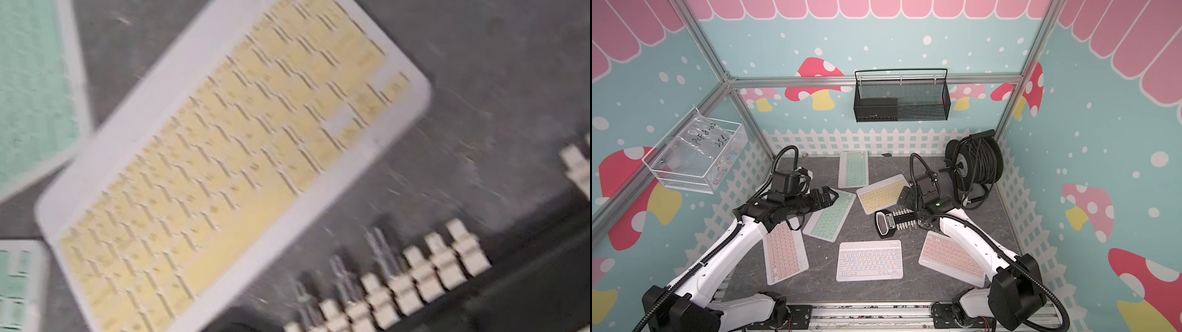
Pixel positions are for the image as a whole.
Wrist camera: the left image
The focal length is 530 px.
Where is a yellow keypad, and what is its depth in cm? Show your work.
Pixel: (226, 152)
Opposite edges: (73, 294), (362, 8)
Apparent span = sqrt((362 - 73)^2 + (294 - 8)^2) = 407 px
Real span: about 25.0 cm
Depth = focal length * real span / apparent span = 530 * 25.0 / 407 = 32.6 cm
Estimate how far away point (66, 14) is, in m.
0.397
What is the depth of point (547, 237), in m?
0.234
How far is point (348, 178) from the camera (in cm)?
28.7
